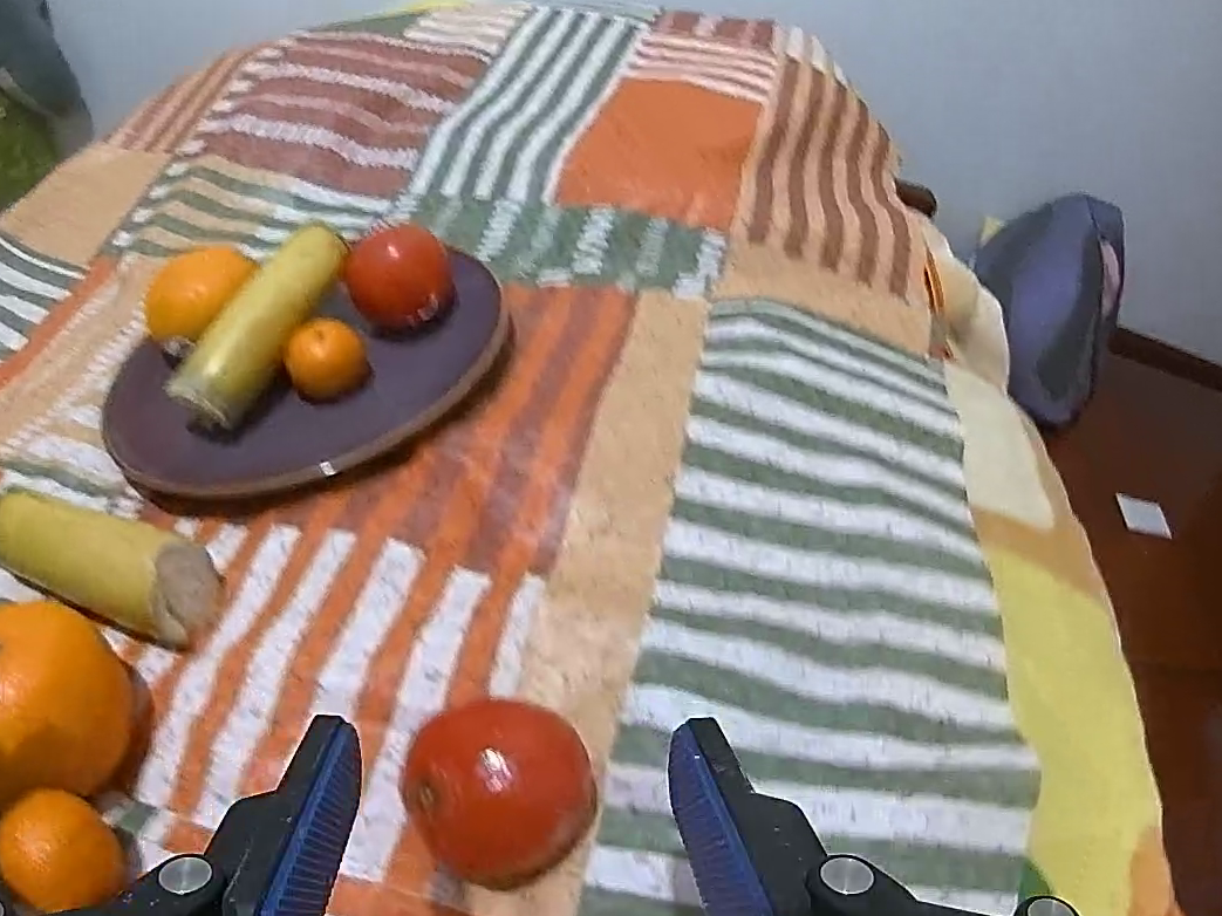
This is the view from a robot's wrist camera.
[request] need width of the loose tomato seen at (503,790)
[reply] Just about 4.3 cm.
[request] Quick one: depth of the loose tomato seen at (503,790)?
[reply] 15.3 cm from the camera.
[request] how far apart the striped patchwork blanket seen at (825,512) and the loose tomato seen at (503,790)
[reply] Just about 16.1 cm.
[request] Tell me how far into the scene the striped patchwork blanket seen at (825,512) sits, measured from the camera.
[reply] The depth is 24.4 cm.
